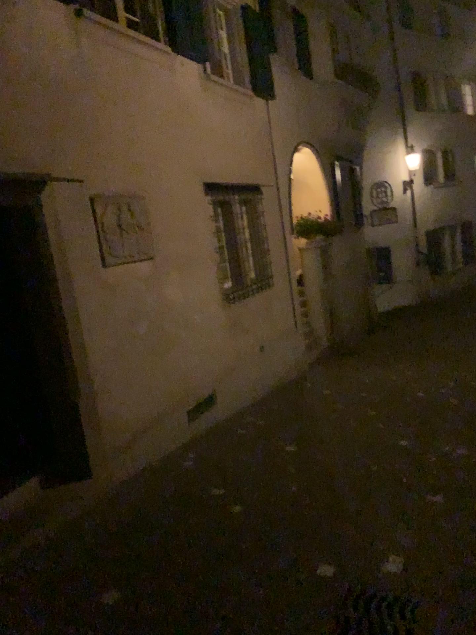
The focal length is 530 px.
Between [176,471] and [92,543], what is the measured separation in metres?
1.24

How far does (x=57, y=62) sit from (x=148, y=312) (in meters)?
2.20

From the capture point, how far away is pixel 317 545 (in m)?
3.18

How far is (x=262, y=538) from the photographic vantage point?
10.9 feet

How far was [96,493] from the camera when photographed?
4.07 metres

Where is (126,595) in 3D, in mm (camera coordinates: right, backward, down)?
(-587, -2824, 1513)

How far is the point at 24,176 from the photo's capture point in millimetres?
3742

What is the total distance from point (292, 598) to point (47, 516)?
74.6 inches

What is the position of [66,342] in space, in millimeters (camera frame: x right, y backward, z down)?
(-1299, -4062, 243)

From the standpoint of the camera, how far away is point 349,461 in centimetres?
452

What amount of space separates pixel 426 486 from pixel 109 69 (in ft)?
14.2

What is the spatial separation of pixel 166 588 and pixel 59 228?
260 centimetres

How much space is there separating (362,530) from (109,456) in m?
2.18

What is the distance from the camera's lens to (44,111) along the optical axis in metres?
3.96

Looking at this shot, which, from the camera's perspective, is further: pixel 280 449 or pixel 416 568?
pixel 280 449

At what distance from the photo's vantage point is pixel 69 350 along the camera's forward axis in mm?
4074

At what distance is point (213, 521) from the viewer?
3602 mm

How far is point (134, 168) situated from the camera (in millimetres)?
4938

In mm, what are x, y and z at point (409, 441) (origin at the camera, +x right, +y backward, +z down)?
(1571, -4848, 1195)
